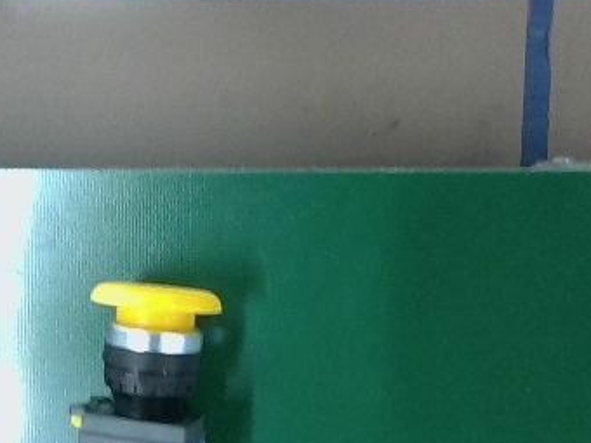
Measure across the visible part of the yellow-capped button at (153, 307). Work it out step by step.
Physical span ≈ 4.2 cm
Opposite edges: (97, 303), (220, 312)
Span in pixels = √((220 - 97)² + (312 - 303)²) = 123 px
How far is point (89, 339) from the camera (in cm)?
26.7
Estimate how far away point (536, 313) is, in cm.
25.0
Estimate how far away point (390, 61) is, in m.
0.328
